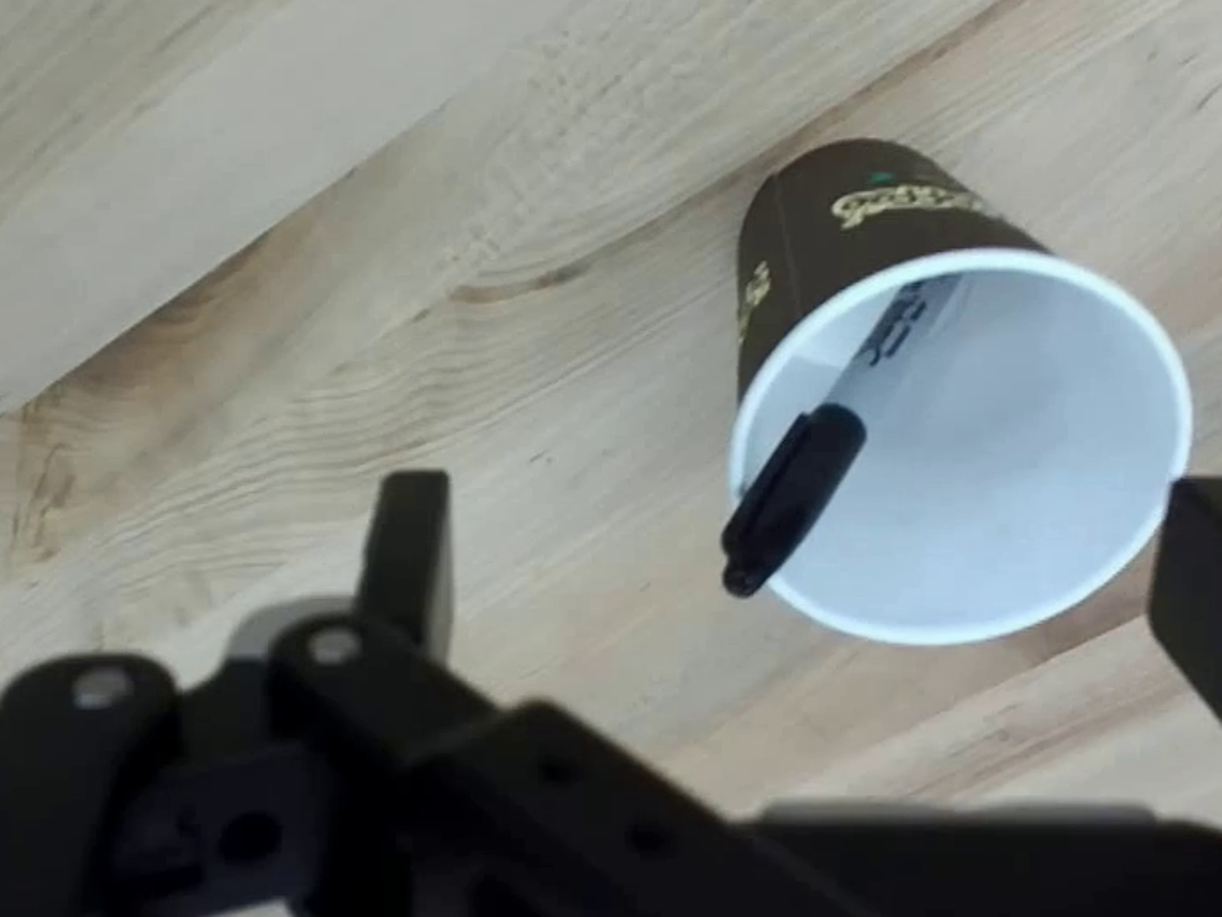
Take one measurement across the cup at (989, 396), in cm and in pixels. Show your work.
Actual span ≈ 8.6 cm
Endpoints: (740, 384), (1190, 407)
Apparent span = √((1190 - 740)² + (407 - 384)²) = 451 px
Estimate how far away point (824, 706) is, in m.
0.43
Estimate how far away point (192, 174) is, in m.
0.34
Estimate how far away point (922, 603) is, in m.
0.28
